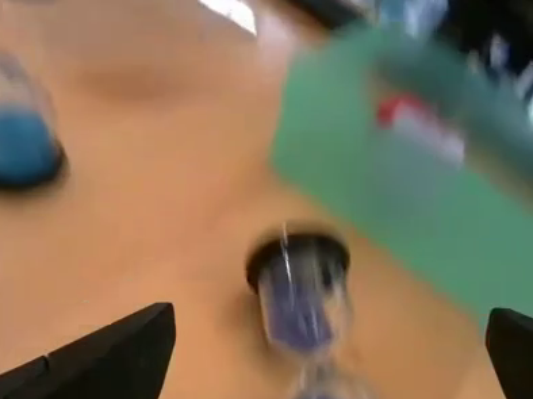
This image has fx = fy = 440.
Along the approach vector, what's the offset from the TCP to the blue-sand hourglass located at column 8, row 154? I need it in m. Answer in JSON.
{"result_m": 0.09}

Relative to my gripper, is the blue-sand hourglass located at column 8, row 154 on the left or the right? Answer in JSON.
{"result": "left"}

